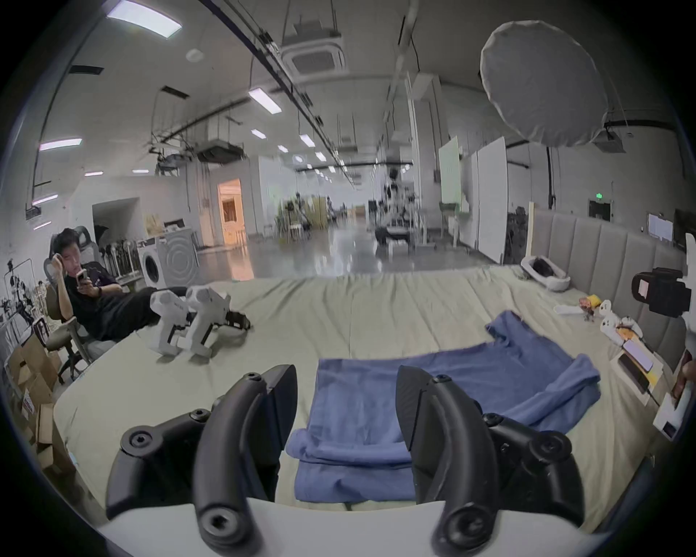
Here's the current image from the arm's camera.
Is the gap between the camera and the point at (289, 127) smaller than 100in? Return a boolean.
False
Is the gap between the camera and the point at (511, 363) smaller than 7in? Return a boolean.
False
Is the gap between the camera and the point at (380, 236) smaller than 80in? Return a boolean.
False
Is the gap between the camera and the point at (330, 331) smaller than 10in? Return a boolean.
False
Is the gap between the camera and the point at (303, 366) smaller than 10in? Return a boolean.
False
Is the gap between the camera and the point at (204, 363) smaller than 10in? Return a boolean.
False
